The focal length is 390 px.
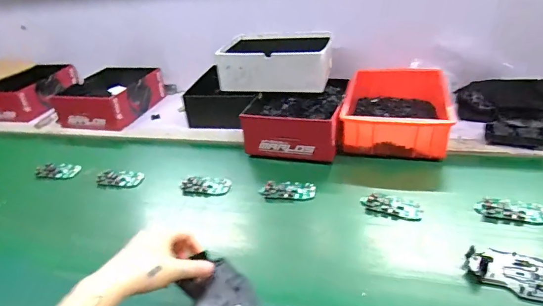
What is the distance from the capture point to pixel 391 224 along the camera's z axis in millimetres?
624

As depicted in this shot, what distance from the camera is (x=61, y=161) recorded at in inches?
34.39

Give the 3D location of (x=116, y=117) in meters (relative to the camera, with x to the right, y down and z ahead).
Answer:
(-0.388, -0.090, 0.984)

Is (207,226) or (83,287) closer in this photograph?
(83,287)

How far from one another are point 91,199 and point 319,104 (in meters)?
0.498

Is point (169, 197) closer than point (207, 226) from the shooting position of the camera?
No

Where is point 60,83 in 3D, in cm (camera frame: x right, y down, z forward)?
(-62.3, -20.5, 115.9)

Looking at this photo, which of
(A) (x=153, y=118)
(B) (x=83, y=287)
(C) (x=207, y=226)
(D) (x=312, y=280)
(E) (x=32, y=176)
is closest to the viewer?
(B) (x=83, y=287)

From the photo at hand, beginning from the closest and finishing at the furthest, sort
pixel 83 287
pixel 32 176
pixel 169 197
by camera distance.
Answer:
pixel 83 287 → pixel 169 197 → pixel 32 176

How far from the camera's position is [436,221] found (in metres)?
0.616

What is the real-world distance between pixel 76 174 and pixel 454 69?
3.053 feet

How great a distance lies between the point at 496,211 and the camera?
2.018 ft

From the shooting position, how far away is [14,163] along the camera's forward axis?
86.0 cm

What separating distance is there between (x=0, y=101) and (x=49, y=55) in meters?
0.284

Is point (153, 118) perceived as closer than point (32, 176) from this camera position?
No

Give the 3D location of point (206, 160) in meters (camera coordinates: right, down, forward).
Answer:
(-0.139, 0.015, 0.838)

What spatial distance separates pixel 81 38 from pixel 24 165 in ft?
2.077

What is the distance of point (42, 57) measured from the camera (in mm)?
1308

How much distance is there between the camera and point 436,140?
2.396 feet

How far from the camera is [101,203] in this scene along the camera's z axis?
29.36 inches

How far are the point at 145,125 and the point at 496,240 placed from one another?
0.814 m

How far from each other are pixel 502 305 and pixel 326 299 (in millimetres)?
220

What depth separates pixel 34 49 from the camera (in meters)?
1.287
